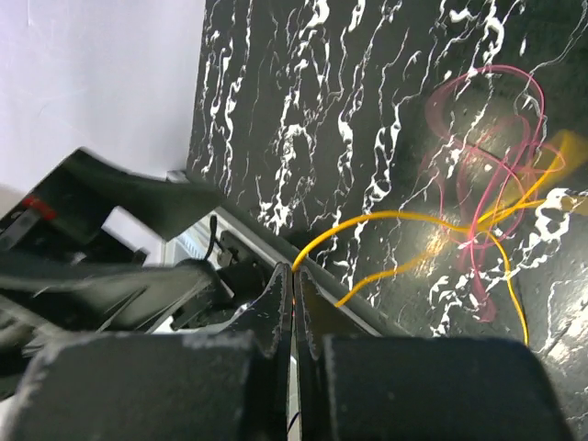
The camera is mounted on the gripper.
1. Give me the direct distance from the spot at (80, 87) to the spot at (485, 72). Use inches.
roughly 21.9 in
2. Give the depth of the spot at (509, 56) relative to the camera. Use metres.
roughly 0.285 m
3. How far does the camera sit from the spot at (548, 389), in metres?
roughly 0.031 m
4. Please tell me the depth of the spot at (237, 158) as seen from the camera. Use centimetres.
roughly 55.5 cm
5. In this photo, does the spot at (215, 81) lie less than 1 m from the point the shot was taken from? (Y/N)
Y
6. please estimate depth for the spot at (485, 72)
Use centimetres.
roughly 29.9 cm
